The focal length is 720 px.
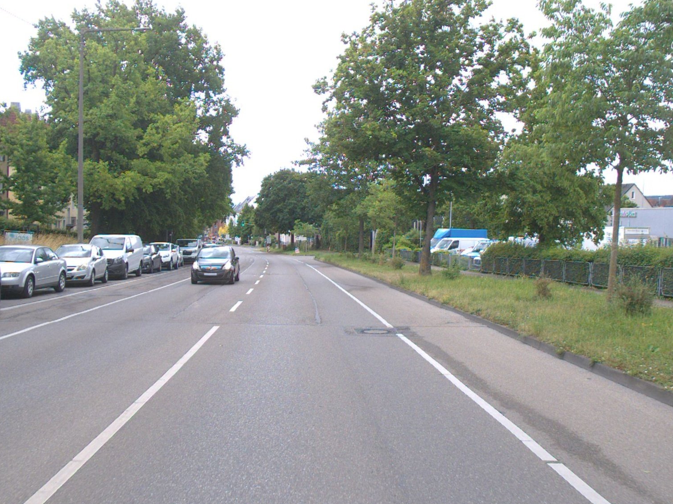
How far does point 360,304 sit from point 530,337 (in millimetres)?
7773

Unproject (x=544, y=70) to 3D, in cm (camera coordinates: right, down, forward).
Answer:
(394, -329, 1368)

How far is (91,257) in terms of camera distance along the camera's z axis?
27532mm

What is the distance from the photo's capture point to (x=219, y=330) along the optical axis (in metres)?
13.1

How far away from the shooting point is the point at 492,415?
6.78 meters

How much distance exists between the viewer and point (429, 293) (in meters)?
21.3

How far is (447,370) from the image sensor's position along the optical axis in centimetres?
925

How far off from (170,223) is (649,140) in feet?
171

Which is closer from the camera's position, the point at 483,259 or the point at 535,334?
the point at 535,334

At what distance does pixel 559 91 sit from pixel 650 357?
6.39 meters

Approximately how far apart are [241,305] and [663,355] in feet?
37.1

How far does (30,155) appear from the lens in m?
36.8

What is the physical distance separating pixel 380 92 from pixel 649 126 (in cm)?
1947

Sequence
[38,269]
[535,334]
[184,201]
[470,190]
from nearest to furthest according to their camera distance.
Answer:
[535,334] → [38,269] → [470,190] → [184,201]

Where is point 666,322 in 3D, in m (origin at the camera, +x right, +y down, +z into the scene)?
(5.14, 1.05, 11.32)

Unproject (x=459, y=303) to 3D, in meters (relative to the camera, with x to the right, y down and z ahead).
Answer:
(2.98, 1.19, 17.46)

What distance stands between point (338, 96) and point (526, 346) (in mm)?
20956

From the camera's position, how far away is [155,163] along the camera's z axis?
48733 mm

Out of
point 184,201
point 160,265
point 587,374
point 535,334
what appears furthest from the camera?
point 184,201

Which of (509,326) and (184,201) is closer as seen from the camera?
(509,326)

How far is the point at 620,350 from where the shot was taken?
368 inches

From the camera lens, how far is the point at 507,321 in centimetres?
1384
